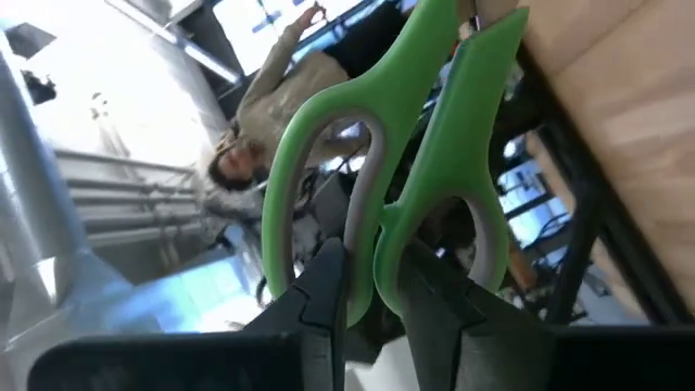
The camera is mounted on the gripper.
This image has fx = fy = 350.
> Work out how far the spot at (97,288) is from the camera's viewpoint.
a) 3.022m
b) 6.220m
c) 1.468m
c
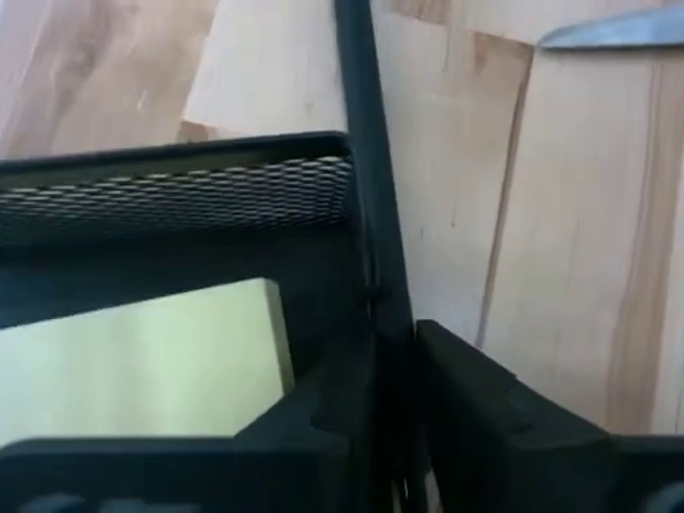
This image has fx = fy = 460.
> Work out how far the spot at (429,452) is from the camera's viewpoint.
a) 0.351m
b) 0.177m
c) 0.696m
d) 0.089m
d
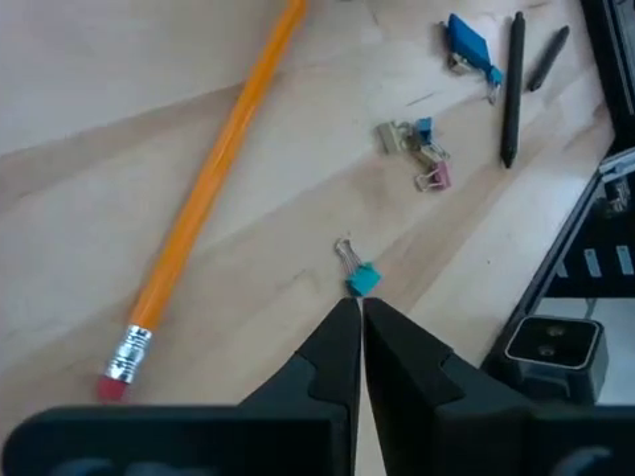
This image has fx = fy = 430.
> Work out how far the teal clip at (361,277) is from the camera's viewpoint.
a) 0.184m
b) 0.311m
a
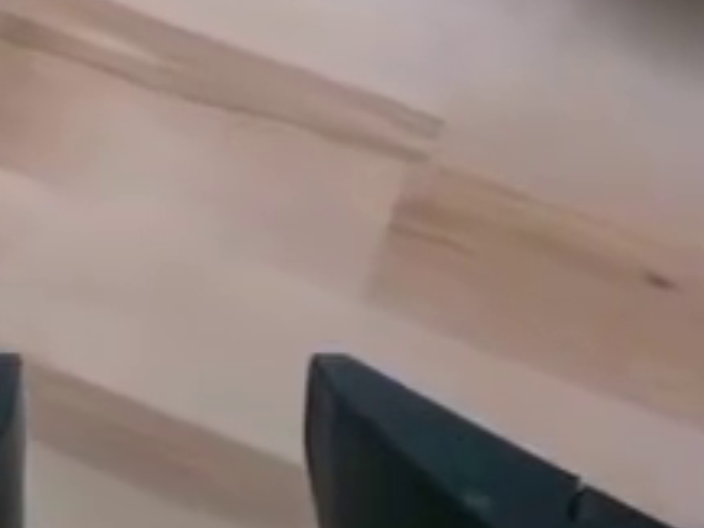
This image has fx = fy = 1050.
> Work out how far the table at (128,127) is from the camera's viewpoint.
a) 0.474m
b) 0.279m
b
